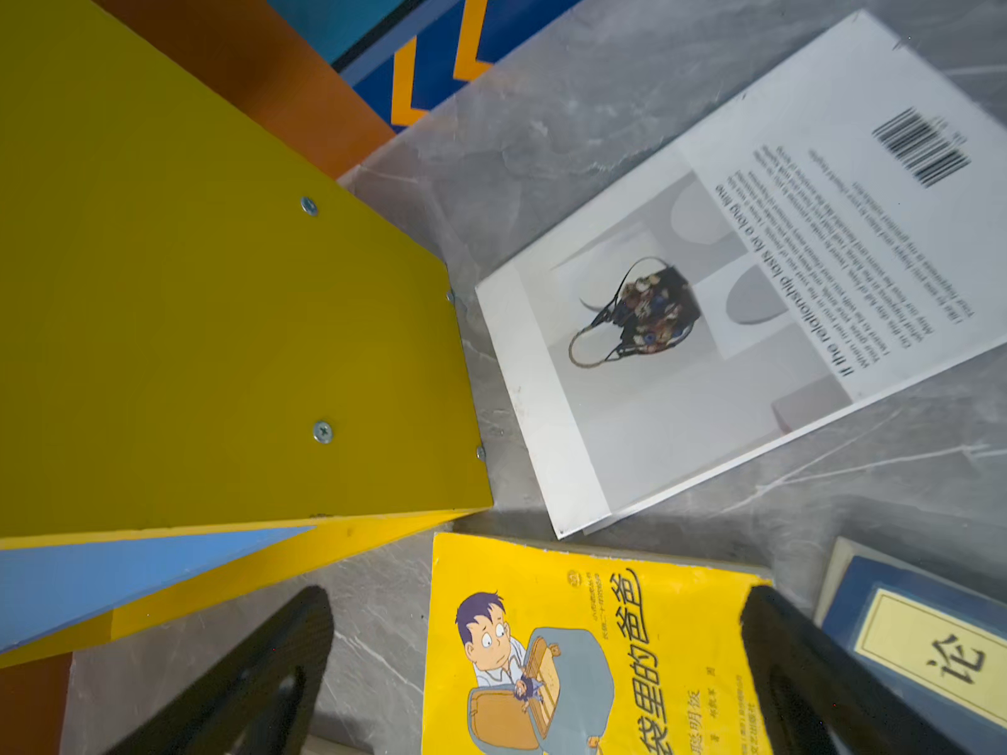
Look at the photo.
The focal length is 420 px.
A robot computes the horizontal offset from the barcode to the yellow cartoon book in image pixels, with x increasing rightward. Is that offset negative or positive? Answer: negative
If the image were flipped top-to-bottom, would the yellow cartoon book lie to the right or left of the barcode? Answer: left
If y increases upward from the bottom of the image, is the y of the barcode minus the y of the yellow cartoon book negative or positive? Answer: positive
